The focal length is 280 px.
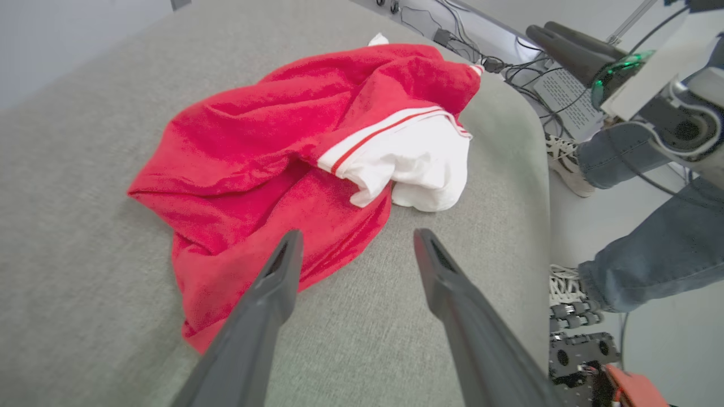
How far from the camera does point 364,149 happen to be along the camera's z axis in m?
0.196

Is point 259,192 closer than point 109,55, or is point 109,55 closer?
point 259,192

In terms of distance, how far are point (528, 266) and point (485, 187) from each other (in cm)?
9.2

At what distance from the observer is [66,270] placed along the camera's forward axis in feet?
0.523

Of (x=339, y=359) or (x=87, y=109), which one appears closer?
(x=339, y=359)

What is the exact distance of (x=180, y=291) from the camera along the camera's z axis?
0.168 metres

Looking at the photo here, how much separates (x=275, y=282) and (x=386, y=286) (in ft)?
0.474

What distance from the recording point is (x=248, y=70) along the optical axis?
0.286m

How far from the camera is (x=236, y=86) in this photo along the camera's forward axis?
0.270 meters

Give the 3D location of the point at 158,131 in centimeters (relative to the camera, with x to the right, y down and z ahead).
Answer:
(-16.5, -5.3, 22.4)

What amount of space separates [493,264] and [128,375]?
0.913ft

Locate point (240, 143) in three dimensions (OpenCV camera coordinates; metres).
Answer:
(-0.086, -0.038, 0.200)

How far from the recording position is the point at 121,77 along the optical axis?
0.247m

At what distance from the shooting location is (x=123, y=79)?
246 millimetres

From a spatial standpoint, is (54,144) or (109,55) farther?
(109,55)

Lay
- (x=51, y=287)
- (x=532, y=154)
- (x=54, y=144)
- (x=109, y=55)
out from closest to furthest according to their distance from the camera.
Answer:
1. (x=51, y=287)
2. (x=54, y=144)
3. (x=109, y=55)
4. (x=532, y=154)

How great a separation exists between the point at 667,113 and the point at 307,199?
0.992 ft

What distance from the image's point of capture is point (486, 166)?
32.7 centimetres

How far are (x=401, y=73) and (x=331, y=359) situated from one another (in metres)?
0.235

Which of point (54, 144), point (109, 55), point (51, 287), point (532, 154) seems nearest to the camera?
point (51, 287)

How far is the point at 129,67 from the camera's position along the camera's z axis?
0.256m

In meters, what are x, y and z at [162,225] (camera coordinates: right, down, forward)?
(-0.134, 0.020, 0.187)

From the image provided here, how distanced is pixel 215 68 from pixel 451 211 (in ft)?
0.909
